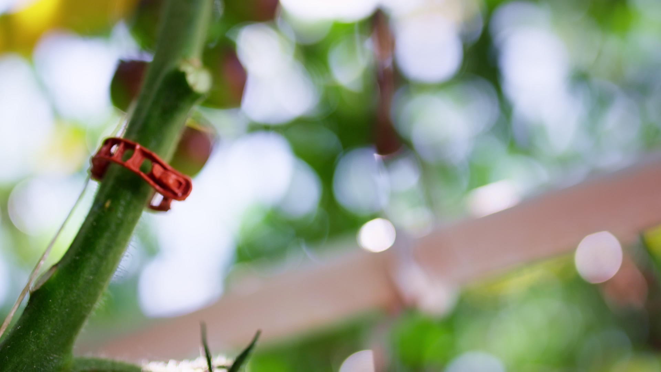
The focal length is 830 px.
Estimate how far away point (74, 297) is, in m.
0.215
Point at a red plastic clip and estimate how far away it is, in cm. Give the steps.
Position in the image: (133, 163)
Endpoints: (100, 147), (189, 194)
Size in the image = sqrt((189 - 100)**2 + (194 - 147)**2) = 101 px
Physical size ~ 2.7 cm
Depth = focal length * physical size / size in the image = 830 * 2.7 / 101 = 22.2 cm
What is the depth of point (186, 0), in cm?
25.6
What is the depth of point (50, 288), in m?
0.213
